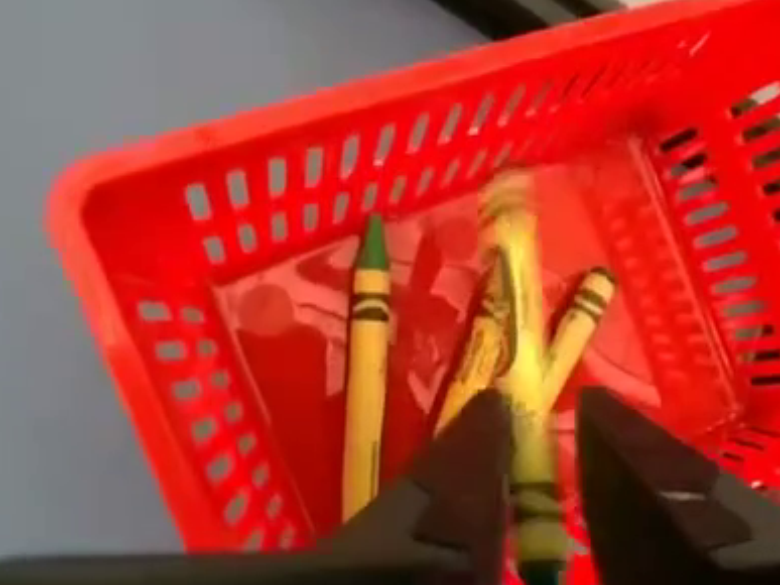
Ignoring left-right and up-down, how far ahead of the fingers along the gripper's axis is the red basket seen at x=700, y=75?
about 3.1 inches
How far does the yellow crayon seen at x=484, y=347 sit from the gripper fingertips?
about 1.9 inches
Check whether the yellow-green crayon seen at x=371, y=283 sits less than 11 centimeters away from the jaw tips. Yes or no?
yes
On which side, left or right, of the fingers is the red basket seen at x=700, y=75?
right
